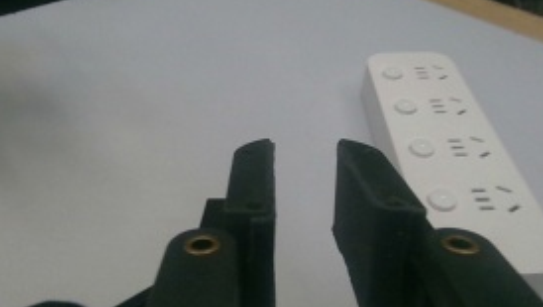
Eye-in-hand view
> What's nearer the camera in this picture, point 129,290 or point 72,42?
Point 129,290
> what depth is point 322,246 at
9.9 inches
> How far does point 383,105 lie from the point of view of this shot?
11.7 inches
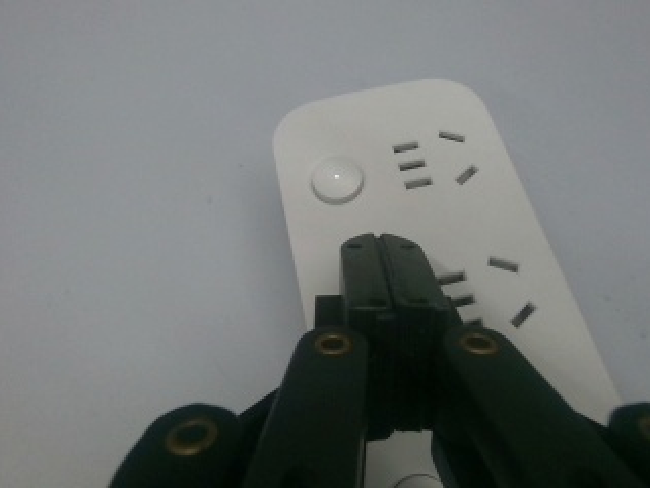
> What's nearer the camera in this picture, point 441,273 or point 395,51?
Point 441,273
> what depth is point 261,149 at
6.7 inches
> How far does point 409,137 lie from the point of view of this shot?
5.1 inches
